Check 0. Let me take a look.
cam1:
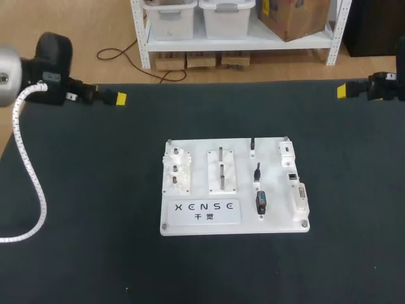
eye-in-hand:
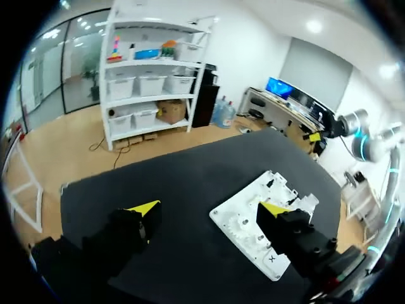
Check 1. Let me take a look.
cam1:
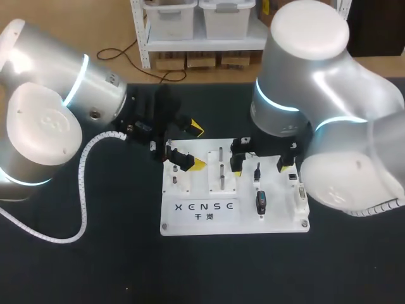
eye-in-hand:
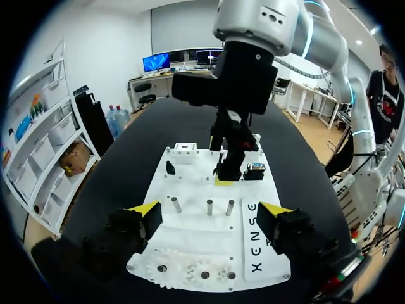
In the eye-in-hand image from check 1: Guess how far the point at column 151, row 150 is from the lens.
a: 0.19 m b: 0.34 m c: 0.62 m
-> b
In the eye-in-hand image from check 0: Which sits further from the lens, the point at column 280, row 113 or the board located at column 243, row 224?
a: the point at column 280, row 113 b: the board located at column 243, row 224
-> a
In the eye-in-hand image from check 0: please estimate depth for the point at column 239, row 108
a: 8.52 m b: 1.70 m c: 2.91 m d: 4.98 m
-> c
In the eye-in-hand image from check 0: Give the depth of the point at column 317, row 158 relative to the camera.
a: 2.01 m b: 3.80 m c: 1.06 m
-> a
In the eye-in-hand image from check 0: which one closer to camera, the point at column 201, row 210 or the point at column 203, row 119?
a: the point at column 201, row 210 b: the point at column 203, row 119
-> a
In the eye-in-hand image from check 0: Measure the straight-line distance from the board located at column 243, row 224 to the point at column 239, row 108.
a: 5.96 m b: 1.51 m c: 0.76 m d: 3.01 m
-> d
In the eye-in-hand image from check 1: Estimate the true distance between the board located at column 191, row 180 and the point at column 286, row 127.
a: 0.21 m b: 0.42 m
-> b
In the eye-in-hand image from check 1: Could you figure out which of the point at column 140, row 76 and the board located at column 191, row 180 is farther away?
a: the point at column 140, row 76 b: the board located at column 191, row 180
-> a
